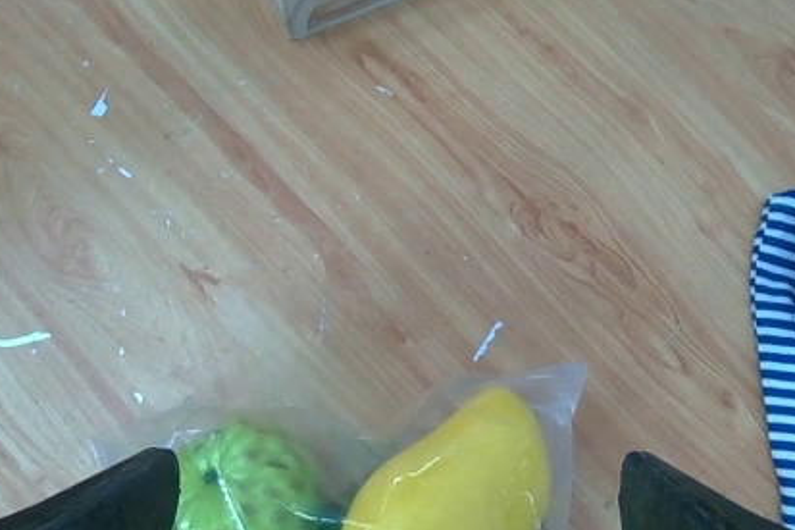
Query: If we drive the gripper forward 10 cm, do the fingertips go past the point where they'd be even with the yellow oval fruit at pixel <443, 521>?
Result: yes
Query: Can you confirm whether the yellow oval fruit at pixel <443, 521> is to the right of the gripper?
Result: yes
